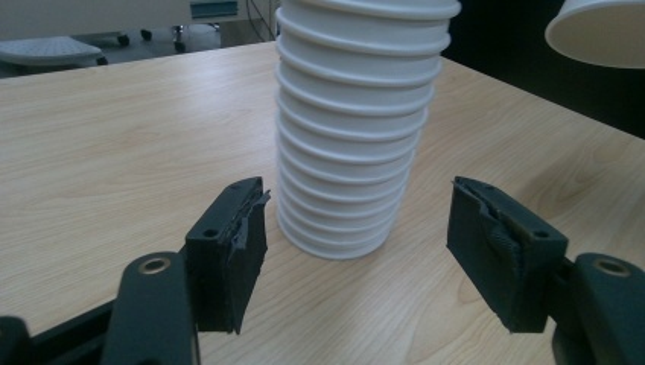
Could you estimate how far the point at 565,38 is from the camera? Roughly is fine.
About 23 cm
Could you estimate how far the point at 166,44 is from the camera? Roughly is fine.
About 200 cm
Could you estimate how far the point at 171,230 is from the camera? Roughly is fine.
About 23 cm
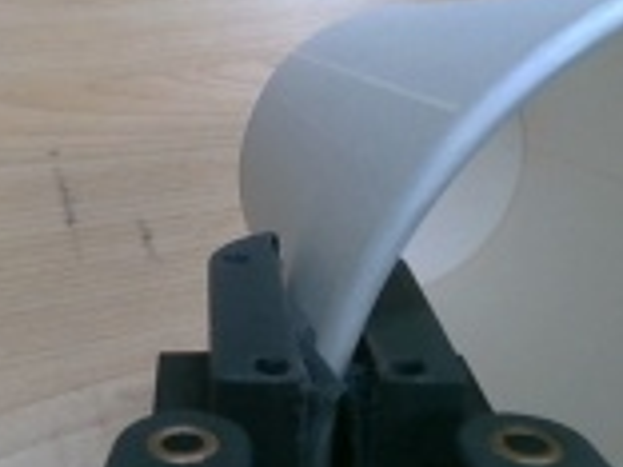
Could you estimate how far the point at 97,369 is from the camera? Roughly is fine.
About 23 cm
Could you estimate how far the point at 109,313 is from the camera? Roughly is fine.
About 24 cm
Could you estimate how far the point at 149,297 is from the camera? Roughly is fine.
About 25 cm
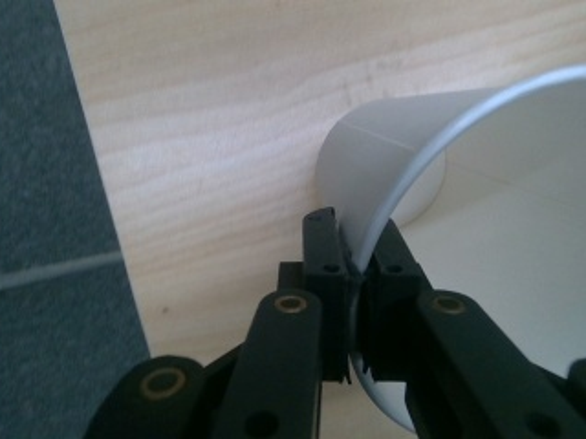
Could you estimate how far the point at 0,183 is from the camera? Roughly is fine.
About 89 cm
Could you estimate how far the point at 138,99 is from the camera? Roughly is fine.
About 20 cm
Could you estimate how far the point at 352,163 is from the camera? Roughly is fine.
About 12 cm
